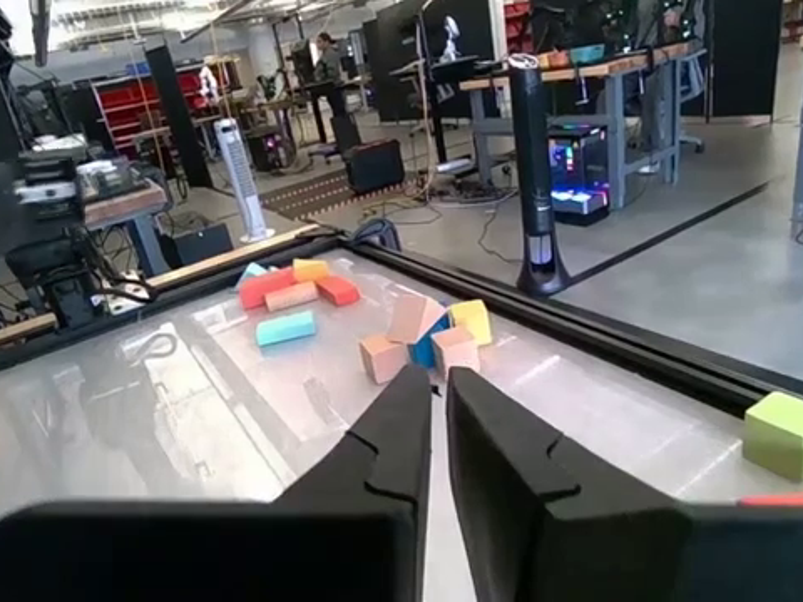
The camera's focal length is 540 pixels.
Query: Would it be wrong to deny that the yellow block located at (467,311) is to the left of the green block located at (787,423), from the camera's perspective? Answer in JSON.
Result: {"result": "yes"}
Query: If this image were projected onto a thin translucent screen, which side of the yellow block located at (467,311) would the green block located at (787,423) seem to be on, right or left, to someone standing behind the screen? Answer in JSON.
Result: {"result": "left"}
